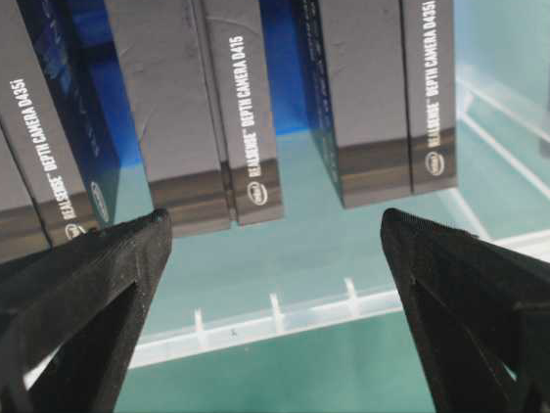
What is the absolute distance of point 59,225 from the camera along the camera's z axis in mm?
260

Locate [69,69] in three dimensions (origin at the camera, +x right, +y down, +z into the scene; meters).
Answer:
(-0.090, -0.060, 0.272)

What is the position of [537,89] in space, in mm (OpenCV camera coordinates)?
(125, -56, 297)

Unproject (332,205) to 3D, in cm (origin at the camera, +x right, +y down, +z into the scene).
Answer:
(2.7, -0.1, 30.0)

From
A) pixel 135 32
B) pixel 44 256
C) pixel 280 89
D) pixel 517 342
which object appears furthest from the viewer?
pixel 280 89

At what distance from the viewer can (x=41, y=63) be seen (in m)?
0.231

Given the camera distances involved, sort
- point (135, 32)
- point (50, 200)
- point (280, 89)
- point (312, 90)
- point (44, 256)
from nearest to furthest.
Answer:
point (44, 256)
point (135, 32)
point (50, 200)
point (312, 90)
point (280, 89)

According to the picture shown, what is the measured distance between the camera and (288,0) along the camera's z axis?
30.4cm

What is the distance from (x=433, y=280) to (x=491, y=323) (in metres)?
0.028

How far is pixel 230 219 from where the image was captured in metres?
0.270

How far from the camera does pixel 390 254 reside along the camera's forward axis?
15.8cm

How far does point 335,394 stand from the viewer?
50.0 cm

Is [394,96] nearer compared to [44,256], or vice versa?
[44,256]

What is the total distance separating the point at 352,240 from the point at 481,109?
0.357 feet

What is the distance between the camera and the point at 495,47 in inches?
12.77

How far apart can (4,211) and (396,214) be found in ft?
0.562

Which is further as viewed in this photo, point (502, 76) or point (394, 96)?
point (502, 76)

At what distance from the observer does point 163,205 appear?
0.261 meters

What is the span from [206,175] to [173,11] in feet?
0.221

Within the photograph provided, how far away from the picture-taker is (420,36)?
235 mm

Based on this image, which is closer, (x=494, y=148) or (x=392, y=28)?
(x=392, y=28)

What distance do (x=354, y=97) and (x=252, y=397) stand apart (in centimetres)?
31.3

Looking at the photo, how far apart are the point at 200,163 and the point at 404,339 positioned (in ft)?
0.946
